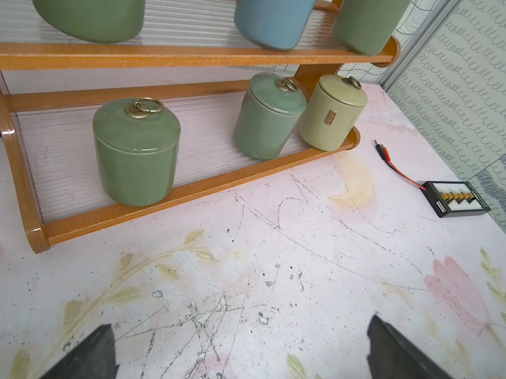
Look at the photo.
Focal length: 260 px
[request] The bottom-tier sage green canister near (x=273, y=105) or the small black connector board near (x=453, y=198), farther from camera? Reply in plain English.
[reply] Of the bottom-tier sage green canister near (x=273, y=105) and the small black connector board near (x=453, y=198), the camera is farther from the small black connector board.
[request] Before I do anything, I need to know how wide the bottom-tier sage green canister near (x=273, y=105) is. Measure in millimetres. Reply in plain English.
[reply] The breadth of the bottom-tier sage green canister near (x=273, y=105) is about 74 millimetres.
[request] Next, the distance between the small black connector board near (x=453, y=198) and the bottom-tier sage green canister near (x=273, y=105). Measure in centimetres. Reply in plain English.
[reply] The distance of the small black connector board near (x=453, y=198) from the bottom-tier sage green canister near (x=273, y=105) is about 42.3 centimetres.
